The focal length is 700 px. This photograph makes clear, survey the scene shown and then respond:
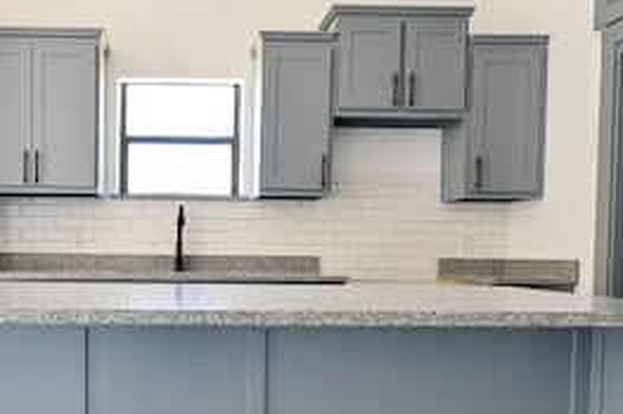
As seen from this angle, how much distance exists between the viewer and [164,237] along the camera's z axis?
14.3ft

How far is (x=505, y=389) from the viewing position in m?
1.94

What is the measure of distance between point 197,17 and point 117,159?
103cm

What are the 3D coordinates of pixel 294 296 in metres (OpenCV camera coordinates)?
(-0.05, 0.23, 1.76)

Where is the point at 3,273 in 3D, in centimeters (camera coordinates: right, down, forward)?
(-173, 37, 366)

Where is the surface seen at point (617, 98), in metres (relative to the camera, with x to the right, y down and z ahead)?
(1.45, -0.52, 3.90)

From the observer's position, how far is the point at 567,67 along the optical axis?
434 centimetres

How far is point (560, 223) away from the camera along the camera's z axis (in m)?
4.31

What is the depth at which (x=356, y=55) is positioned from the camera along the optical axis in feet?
13.8

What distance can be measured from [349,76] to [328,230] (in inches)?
38.2

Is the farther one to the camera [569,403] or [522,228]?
[522,228]

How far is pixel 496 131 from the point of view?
14.6ft

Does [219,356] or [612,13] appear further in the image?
[612,13]

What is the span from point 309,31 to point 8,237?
2.22 meters

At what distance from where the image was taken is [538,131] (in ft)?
14.7

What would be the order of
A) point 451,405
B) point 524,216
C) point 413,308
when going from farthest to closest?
1. point 524,216
2. point 451,405
3. point 413,308

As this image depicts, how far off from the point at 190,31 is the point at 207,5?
0.19 meters

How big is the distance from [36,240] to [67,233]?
7.8 inches

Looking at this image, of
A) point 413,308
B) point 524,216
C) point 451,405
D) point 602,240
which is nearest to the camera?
point 413,308

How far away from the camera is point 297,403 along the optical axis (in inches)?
71.3

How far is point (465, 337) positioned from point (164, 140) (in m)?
2.95

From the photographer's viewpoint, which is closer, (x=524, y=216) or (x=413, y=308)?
(x=413, y=308)

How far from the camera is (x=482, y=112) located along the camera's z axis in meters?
4.41
